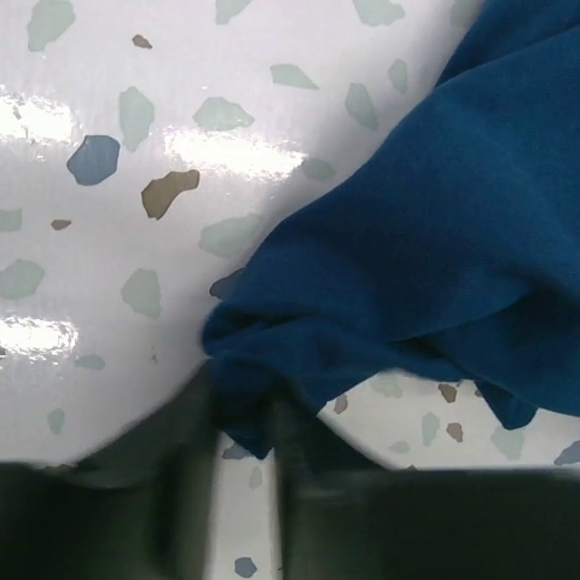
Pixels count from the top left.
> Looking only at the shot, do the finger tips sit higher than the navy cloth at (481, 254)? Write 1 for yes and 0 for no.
0
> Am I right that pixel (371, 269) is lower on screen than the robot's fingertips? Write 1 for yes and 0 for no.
0
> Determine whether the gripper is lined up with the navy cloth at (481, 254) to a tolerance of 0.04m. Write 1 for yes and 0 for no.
0
